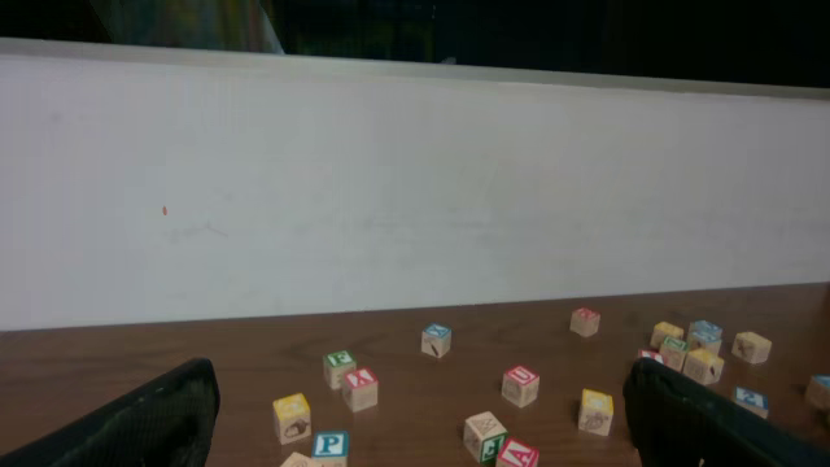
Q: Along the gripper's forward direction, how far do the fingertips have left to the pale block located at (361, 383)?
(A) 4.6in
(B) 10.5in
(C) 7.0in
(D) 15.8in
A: B
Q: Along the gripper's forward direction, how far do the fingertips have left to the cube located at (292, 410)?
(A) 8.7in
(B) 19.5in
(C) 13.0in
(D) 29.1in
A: A
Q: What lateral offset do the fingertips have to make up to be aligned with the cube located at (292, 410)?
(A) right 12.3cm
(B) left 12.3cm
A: B
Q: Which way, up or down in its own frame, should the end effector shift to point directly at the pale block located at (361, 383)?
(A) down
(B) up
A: A
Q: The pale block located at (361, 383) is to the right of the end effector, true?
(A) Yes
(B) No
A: B
